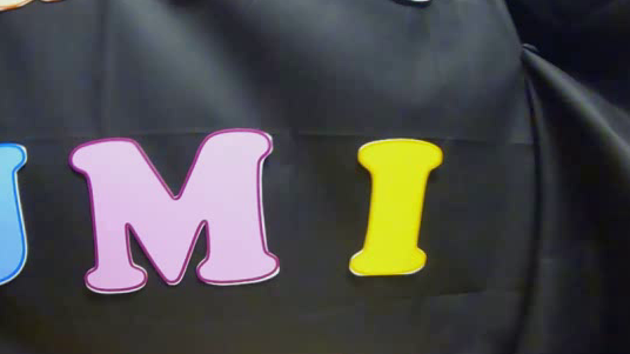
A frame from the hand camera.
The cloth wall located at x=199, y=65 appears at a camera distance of 60 centimeters.
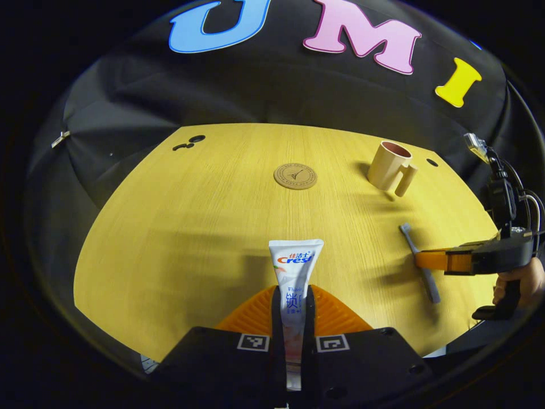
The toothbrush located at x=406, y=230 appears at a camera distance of 27 centimeters.
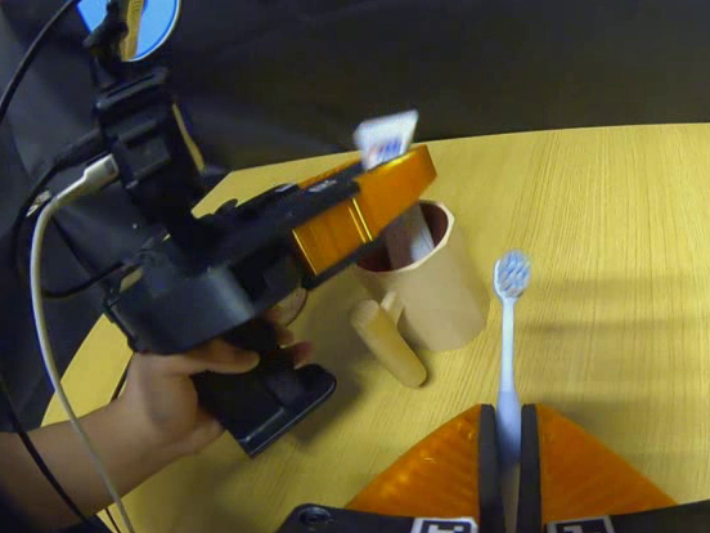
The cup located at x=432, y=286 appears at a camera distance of 25 centimeters.
